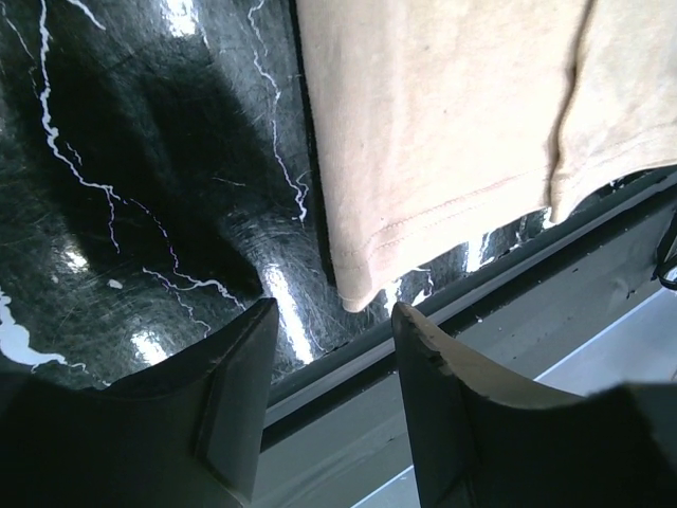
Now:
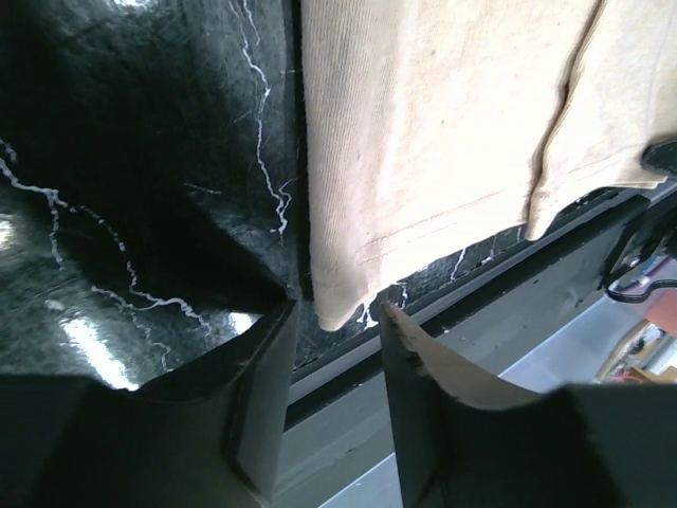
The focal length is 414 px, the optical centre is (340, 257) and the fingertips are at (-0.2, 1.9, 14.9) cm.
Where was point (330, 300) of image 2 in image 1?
[349, 281]
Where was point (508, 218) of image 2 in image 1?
[529, 203]
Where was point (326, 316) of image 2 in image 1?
[348, 298]
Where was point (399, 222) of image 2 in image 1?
[412, 208]
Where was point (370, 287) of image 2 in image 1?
[390, 270]
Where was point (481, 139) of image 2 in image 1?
[488, 125]
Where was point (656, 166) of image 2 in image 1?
out of view
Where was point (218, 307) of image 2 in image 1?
[250, 289]
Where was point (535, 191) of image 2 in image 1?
[554, 173]
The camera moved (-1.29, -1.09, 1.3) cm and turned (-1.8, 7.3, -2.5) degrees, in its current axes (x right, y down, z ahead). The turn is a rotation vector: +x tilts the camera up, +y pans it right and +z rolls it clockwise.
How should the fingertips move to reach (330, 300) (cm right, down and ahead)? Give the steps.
Same point in image 1: (349, 281)
Lens distortion: small
With the camera's turn undone = (349, 281) rotated by (1.8, -7.3, 2.5) degrees = (295, 267)
Parallax in x = 295 − 330 = -35 px
Pixels from centre = 295 − 340 = -45 px
Depth = (focal length × move right − pixels from centre × move ahead) ÷ parallax = (414 × (-1.29) − (-45) × 1.3) ÷ (-35) = (-534.06 − (-58.5)) ÷ (-35) = -475.56 ÷ (-35) = 13.6 cm
Right of the camera = (x − centre x) × depth ÷ focal length = (330 − 340) × 13.6 ÷ 414 = -0.3 cm
Down from the camera = (y − centre y) × depth ÷ focal length = (300 − 257) × 13.6 ÷ 414 = 1.4 cm
Offset = (right, down, depth) − fingertips = (-0.3, 1.4, 13.6) − (-0.2, 1.9, 14.9) = (-0.1, -0.5, -1.3) cm
Between the fingers? maybe
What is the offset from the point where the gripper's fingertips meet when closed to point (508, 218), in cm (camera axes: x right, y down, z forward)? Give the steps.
Same point in image 1: (529, 203)
Lens distortion: small
With the camera's turn undone = (529, 203) rotated by (1.8, -7.3, 2.5) degrees = (471, 199)
Parallax in x = 471 − 508 = -37 px
Pixels from centre = 471 − 340 = 131 px
Depth = (focal length × move right − pixels from centre × move ahead) ÷ parallax = (414 × (-1.29) − 131 × 1.3) ÷ (-37) = (-534.06 − 170.3) ÷ (-37) = -704.36 ÷ (-37) = 19.0 cm
Right of the camera = (x − centre x) × depth ÷ focal length = (508 − 340) × 19.0 ÷ 414 = 7.7 cm
Down from the camera = (y − centre y) × depth ÷ focal length = (218 − 257) × 19.0 ÷ 414 = -1.8 cm
Offset = (right, down, depth) − fingertips = (7.7, -1.8, 19.0) − (-0.2, 1.9, 14.9) = (7.9, -3.7, 4.1) cm
Between the fingers? no
